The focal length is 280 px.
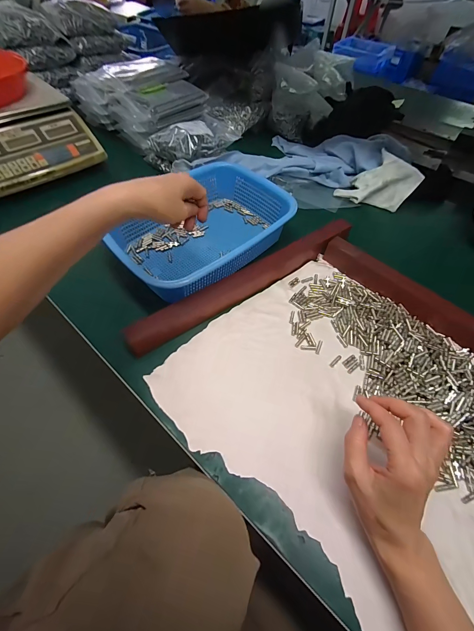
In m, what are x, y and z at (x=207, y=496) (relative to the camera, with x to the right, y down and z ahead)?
(-0.025, 0.157, 0.249)

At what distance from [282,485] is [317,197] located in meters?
0.513

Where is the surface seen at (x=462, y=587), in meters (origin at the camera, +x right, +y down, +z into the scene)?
(0.197, 0.236, 0.250)

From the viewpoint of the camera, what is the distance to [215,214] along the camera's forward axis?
1.721 ft

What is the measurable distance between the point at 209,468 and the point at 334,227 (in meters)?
0.408

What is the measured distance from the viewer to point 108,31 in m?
0.747

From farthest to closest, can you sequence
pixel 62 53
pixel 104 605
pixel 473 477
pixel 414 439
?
pixel 62 53, pixel 473 477, pixel 414 439, pixel 104 605

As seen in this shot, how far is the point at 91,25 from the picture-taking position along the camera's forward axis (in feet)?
2.328

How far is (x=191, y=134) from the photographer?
0.541 m

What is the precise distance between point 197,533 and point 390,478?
0.163m

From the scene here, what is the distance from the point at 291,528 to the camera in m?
0.274

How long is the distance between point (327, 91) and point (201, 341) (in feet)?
2.406

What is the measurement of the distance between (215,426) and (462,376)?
0.309 meters

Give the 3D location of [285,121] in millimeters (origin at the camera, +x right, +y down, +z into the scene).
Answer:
(123, -488, 664)

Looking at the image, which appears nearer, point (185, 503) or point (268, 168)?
point (185, 503)

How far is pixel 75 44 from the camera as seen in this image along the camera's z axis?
0.714 meters

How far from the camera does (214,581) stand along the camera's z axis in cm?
22.2

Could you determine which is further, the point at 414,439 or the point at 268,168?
the point at 268,168

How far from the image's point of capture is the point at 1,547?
80.0 centimetres

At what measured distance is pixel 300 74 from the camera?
2.113 feet

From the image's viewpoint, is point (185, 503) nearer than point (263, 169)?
Yes

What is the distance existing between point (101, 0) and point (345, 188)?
1.671 m

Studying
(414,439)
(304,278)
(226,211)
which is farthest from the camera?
(226,211)
